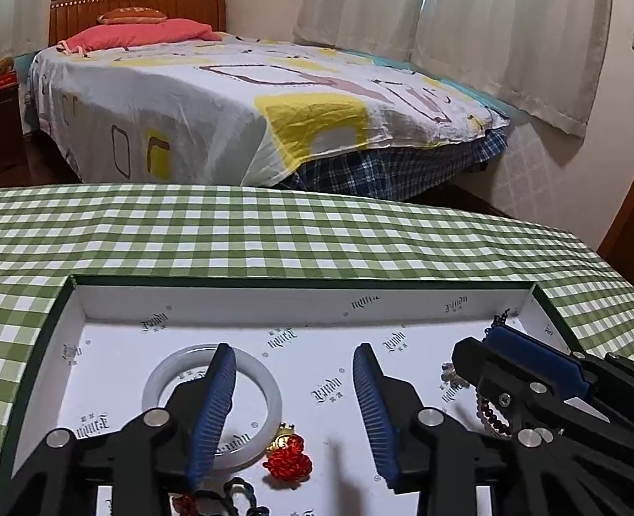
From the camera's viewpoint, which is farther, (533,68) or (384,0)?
(384,0)

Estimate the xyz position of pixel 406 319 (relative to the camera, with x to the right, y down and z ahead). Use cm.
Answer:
(6.0, 4.1, 22.2)

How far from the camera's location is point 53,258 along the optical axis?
8.81 inches

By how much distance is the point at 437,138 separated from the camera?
779 millimetres

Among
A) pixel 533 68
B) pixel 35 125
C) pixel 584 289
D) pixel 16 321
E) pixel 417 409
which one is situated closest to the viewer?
pixel 417 409

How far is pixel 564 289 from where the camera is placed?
0.309m

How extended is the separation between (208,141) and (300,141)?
0.124 m

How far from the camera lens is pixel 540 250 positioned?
39.6 cm

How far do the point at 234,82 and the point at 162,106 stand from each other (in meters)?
0.124

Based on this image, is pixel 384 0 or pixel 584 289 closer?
pixel 584 289

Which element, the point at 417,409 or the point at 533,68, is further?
the point at 533,68

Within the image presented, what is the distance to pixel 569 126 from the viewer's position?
1108 mm

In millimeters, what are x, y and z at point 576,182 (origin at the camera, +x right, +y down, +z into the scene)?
(1230, -364, 1230)

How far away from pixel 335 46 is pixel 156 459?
79.98 inches

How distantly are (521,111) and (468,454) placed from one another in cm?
169.9

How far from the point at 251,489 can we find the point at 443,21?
180.5cm

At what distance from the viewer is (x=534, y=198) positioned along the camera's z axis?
1409 millimetres

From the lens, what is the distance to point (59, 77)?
2.861ft

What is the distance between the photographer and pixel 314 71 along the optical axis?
75.6 cm

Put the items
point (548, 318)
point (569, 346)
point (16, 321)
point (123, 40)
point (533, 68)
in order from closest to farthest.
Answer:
point (16, 321) < point (569, 346) < point (548, 318) < point (533, 68) < point (123, 40)

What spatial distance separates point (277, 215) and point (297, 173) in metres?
0.105

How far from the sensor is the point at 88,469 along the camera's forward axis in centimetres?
5.6

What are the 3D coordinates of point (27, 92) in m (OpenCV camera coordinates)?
(-1.705, -1.023, 1.293)
